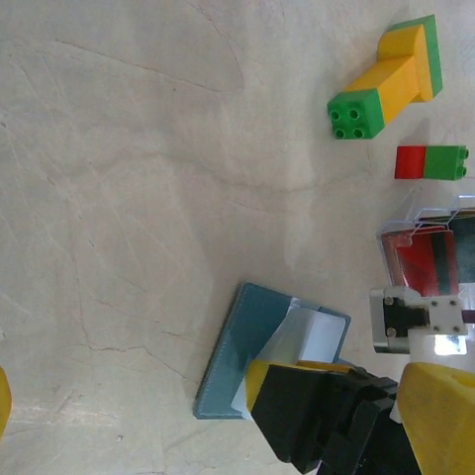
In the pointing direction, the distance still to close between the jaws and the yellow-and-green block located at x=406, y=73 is 26.2 centimetres.
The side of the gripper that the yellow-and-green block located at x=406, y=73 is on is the right.
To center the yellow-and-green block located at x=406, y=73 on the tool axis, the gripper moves 16.3 centimetres right and 5.6 centimetres up.
